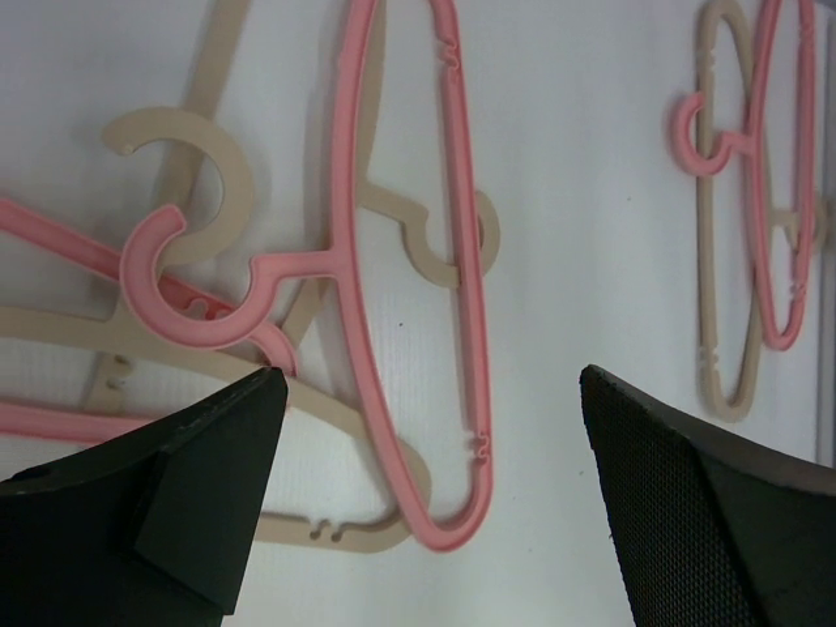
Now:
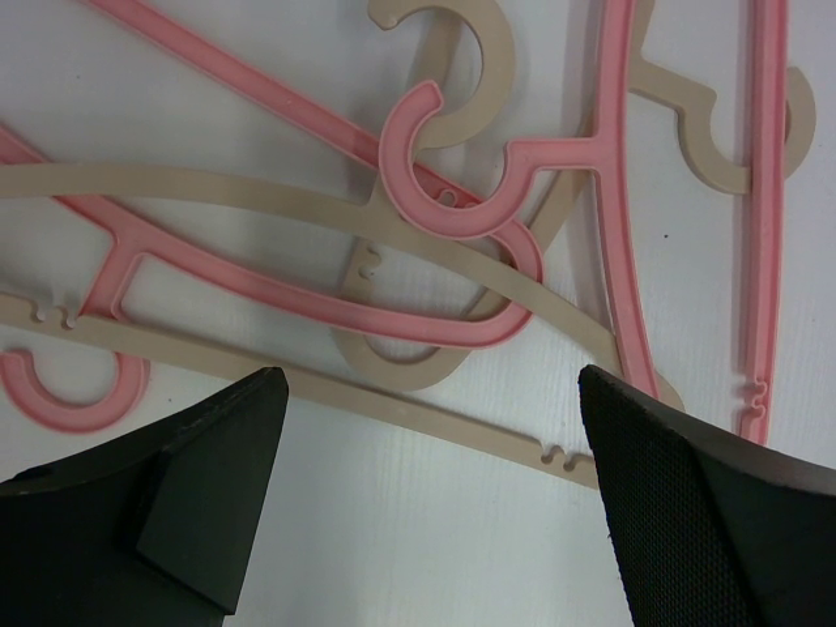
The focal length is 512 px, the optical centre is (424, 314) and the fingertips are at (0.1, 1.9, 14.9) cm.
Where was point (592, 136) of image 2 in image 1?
[329, 248]
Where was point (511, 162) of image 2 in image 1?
[257, 274]
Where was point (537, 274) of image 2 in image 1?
[291, 369]
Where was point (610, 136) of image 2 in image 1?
[345, 248]
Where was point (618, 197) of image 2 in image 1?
[355, 299]
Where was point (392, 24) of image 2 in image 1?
[129, 151]
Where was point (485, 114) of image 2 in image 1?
[230, 232]
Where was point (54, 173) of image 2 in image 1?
out of view
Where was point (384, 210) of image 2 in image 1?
[130, 326]
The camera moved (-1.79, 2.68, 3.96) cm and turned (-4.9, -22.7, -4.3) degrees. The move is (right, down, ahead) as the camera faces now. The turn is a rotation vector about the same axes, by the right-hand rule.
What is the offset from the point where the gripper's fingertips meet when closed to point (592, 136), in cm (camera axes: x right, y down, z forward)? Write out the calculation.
Match in image 1: (329, 248)
Lens distortion: small
With the camera's turn undone = (329, 248) rotated by (4.9, 22.7, 4.3) degrees = (542, 202)
Disparity in y = 202 - 136 = 66 px
Pixels from centre = 202 - 314 = -112 px
Depth = (focal length * move down - pixels from centre * move ahead) / disparity = (512 * 2.68 - (-112) * 3.96) / 66 = (1372.16 - (-443.52)) / 66 = 1815.68 / 66 = 27.5 cm
Right of the camera = (x - centre x) * depth / focal length = (592 - 424) * 27.5 / 512 = 9.0 cm
Down from the camera = (y - centre y) * depth / focal length = (136 - 314) * 27.5 / 512 = -9.6 cm
From the fingertips = (right, down, depth) - fingertips = (9.0, -9.6, 27.5) - (0.1, 1.9, 14.9) = (8.9, -11.5, 12.6) cm
Between the fingers? no
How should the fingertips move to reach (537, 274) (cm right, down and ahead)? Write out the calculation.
Match in image 1: (291, 369)
Lens distortion: small
With the camera's turn undone = (291, 369) rotated by (4.9, 22.7, 4.3) degrees = (495, 321)
Disparity in y = 321 - 274 = 47 px
Pixels from centre = 321 - 314 = 7 px
Depth = (focal length * move down - pixels from centre * move ahead) / disparity = (512 * 2.68 - 7 * 3.96) / 47 = (1372.16 - 27.72) / 47 = 1344.44 / 47 = 28.6 cm
Right of the camera = (x - centre x) * depth / focal length = (537 - 424) * 28.6 / 512 = 6.3 cm
Down from the camera = (y - centre y) * depth / focal length = (274 - 314) * 28.6 / 512 = -2.2 cm
From the fingertips = (right, down, depth) - fingertips = (6.3, -2.2, 28.6) - (0.1, 1.9, 14.9) = (6.2, -4.1, 13.7) cm
Between the fingers? no
